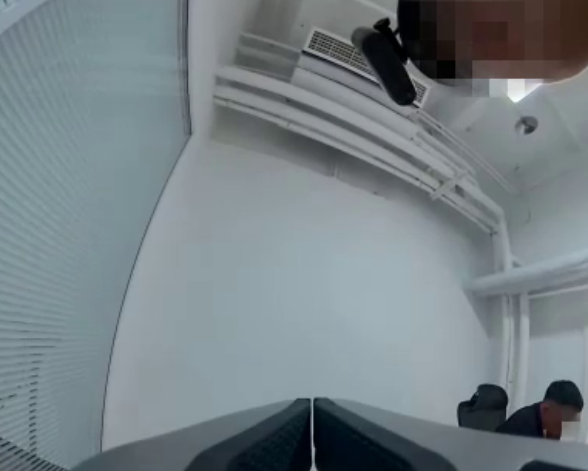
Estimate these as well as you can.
Find the depth of the spot at pixel [415, 199].
(A) 2.3 m (B) 1.0 m
=> (A) 2.3 m
What is the distance between the camera and the spot at pixel [292, 107]?
(A) 0.8 m (B) 0.2 m (C) 0.3 m (D) 1.7 m
=> (D) 1.7 m
distance camera the spot at pixel [206, 379]
(A) 1.1 m (B) 0.6 m
=> (A) 1.1 m
